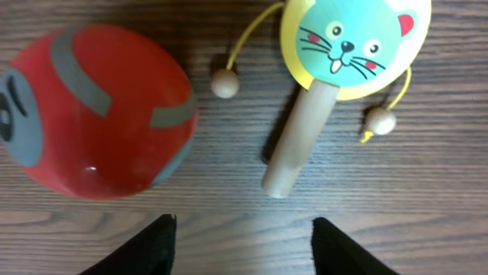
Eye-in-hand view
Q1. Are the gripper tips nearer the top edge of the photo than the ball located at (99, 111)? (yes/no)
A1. no

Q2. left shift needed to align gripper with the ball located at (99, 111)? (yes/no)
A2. yes

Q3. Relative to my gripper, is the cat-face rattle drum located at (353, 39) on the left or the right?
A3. right

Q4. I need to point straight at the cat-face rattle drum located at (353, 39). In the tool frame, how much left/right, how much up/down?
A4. right by 1.5 inches, up by 2.6 inches

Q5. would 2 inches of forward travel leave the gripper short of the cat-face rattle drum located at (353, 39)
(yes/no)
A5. no

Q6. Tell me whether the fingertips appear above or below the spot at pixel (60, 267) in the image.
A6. above

